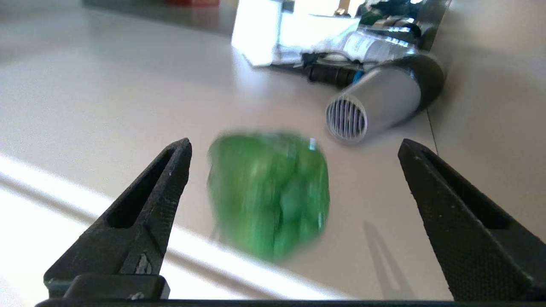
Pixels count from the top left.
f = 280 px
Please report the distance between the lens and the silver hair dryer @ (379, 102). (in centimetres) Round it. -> roughly 30 centimetres
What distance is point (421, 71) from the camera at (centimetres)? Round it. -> roughly 34 centimetres
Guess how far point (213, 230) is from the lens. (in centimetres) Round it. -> roughly 22 centimetres
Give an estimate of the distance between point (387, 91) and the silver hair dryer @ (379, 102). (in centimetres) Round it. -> roughly 2 centimetres
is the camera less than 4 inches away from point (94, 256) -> yes
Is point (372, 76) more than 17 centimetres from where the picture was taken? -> yes
